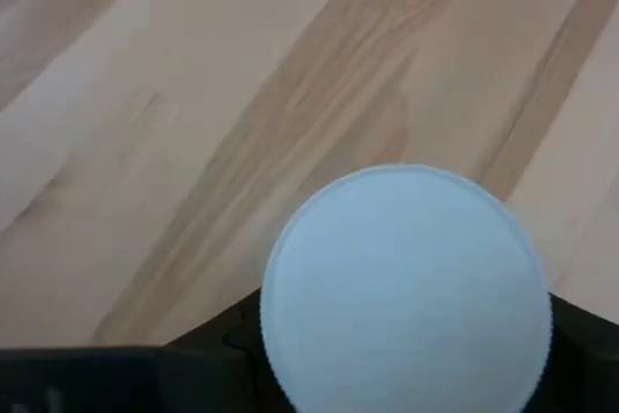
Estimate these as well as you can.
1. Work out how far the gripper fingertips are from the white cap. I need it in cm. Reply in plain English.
approx 4.9 centimeters
